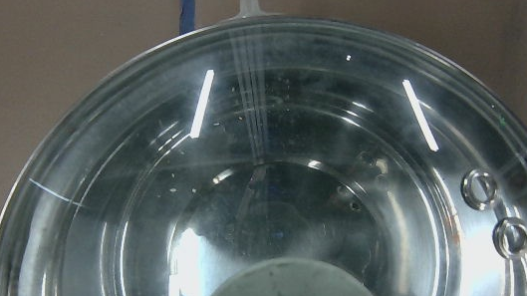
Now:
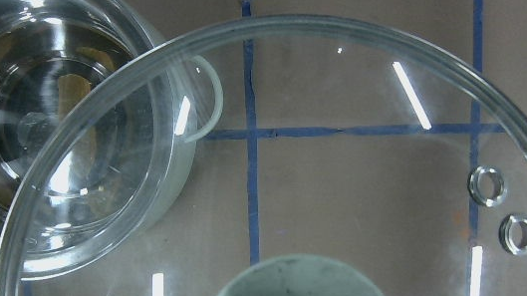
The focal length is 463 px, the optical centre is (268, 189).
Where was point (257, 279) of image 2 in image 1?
moved
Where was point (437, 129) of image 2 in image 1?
out of view
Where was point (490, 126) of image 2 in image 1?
out of view
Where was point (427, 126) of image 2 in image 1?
out of view
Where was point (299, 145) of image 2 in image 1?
out of view
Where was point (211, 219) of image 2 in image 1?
out of view
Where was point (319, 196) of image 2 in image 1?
out of view
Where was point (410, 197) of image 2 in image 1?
out of view
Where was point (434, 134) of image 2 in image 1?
out of view
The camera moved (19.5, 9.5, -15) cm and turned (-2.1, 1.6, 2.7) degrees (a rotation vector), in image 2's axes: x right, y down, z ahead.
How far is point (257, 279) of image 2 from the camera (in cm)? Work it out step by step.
Same point in image 1: it moved, so can't triangulate
Estimated depth ~ 15.2 cm
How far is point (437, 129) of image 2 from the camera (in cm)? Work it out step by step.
Same point in image 1: out of view, so can't triangulate
Estimated depth ~ 48.1 cm
